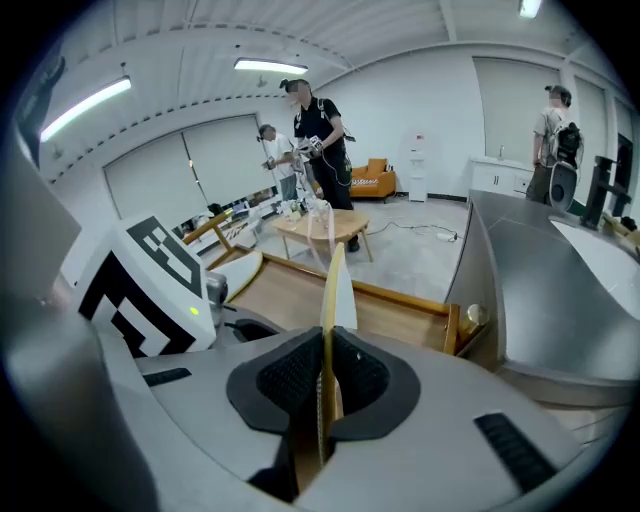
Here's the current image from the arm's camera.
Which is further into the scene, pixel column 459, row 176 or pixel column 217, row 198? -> pixel column 217, row 198
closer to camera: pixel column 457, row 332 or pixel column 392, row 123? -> pixel column 457, row 332
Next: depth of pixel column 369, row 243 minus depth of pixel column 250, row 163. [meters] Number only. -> -1.41
